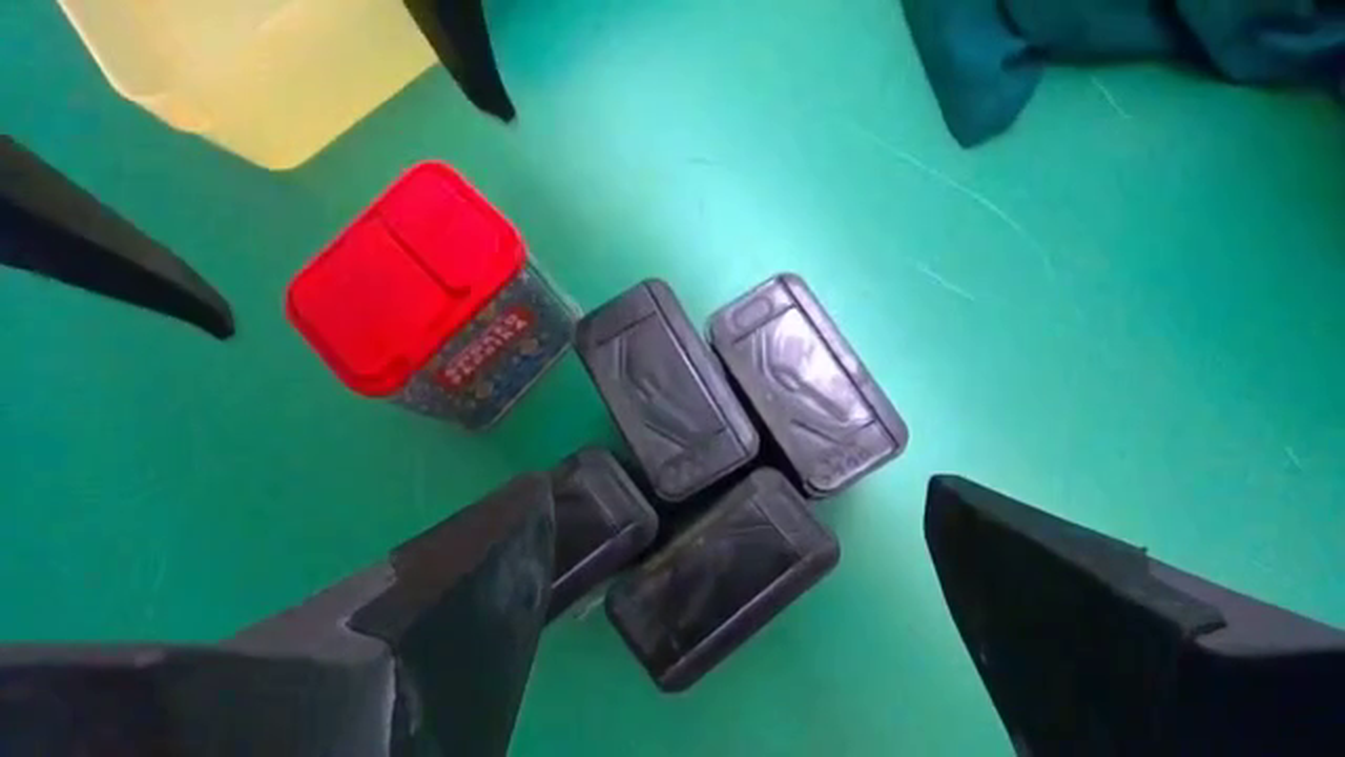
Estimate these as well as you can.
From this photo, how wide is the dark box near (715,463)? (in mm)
32 millimetres.
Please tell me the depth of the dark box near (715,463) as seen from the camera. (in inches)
7.0 inches.
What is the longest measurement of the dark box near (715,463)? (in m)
0.057 metres.
